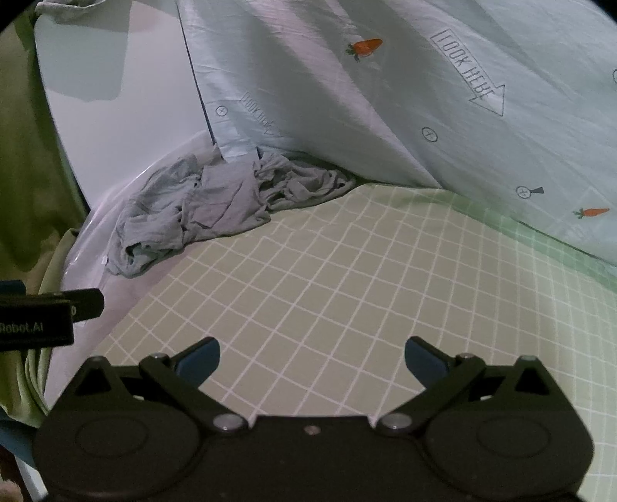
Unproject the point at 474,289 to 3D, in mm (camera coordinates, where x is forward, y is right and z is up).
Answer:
(345, 215, -26)

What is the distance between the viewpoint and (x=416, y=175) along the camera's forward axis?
49.0cm

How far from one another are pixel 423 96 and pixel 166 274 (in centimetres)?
48.4

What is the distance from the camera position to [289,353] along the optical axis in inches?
12.30

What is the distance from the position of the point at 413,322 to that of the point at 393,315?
1.02 inches

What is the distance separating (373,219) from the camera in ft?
1.52

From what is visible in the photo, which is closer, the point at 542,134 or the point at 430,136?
the point at 542,134

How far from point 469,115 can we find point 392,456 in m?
0.44

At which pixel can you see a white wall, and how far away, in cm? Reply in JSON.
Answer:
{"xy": [127, 128], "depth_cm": 48.0}

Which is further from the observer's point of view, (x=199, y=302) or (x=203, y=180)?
(x=203, y=180)

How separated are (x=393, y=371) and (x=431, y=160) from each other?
0.36 metres

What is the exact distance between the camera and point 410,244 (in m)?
0.42

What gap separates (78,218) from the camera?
0.49 metres

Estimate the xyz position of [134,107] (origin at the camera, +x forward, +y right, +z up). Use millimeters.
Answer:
(473, -393, 357)

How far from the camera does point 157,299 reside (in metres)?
0.38

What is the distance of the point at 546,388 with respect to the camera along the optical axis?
0.06 metres

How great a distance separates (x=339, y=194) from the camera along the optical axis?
518 mm

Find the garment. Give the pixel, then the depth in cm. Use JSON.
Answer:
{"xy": [216, 205], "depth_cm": 51.0}
